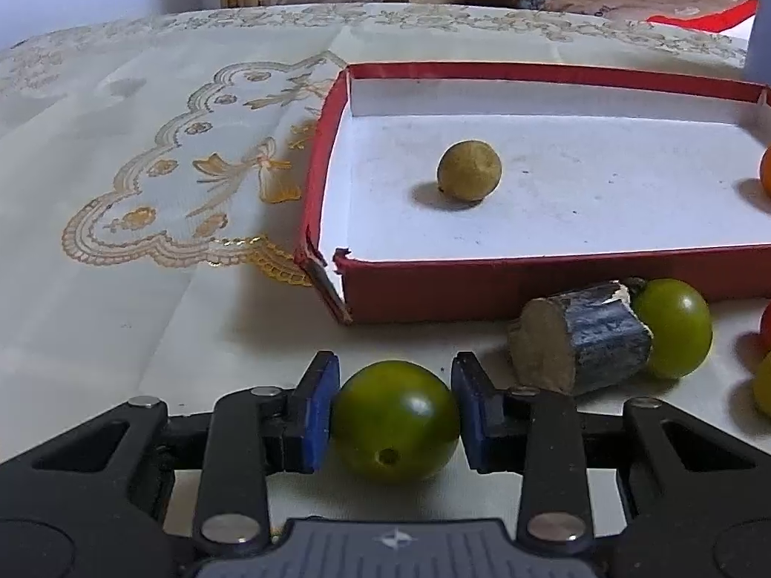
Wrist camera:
1. If something moved straight from the lens to each object at the same pace, which trip, to the green round fruit located at (397,436) or the brownish round fruit located at (469,173), would be quicker? Return JSON.
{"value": "the green round fruit"}
2. After mirroring the image top-to-bottom, which would appear higher, the brownish round fruit located at (469,173) or the green round fruit located at (397,436)? Return JSON.
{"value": "the green round fruit"}
3. If this photo were converted to a disparity image with closer points shown lighter, which would be lighter, the brownish round fruit located at (469,173) or the green round fruit located at (397,436)? Return JSON.
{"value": "the green round fruit"}
